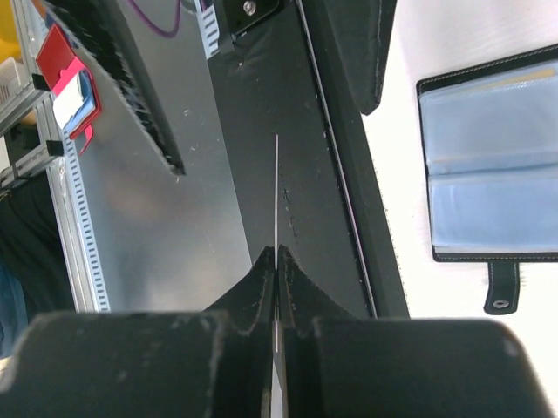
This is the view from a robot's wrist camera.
<question>When you look at this photo, can you tell me which of the two, the open card holder @ column 488, row 165 or point column 192, row 178, is positioned farther away from the camera that took it?
[A] the open card holder @ column 488, row 165
[B] point column 192, row 178</question>
<answer>[B] point column 192, row 178</answer>
<question>What depth does the camera see point column 472, row 277 at?
[A] 0.286 m
[B] 0.491 m</question>
<answer>[A] 0.286 m</answer>
<question>I'd like to know the distance between point column 519, row 112 and the open card holder @ column 488, row 165.
[A] 0.083 m
[B] 0.043 m
[C] 0.022 m
[D] 0.160 m</question>
<answer>[B] 0.043 m</answer>
